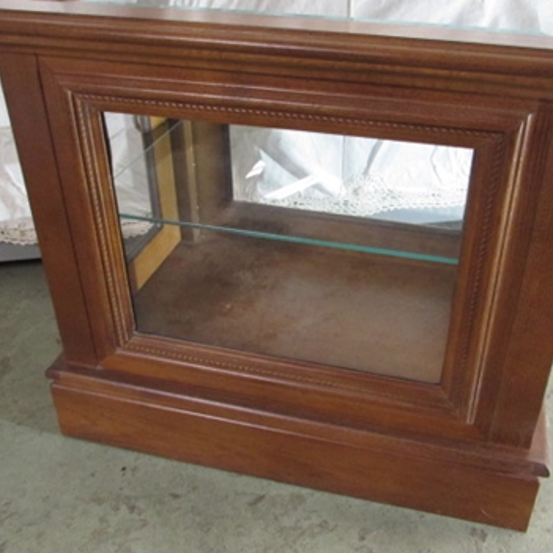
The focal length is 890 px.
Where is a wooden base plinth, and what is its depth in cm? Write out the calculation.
Position in the image: (296, 449)
Opposite edges: (55, 402), (533, 501)
Span in pixels = sqrt((533 - 55)**2 + (501 - 402)**2) = 488 px
Actual span ~ 51.6 cm
Distance from the camera = focal length * actual span / span in pixels = 890 * 51.6 / 488 = 94.1 cm
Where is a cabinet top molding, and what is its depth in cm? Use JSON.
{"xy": [339, 21], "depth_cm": 77.6}
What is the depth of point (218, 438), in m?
0.96
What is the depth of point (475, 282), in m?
0.81
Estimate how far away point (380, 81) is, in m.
0.74
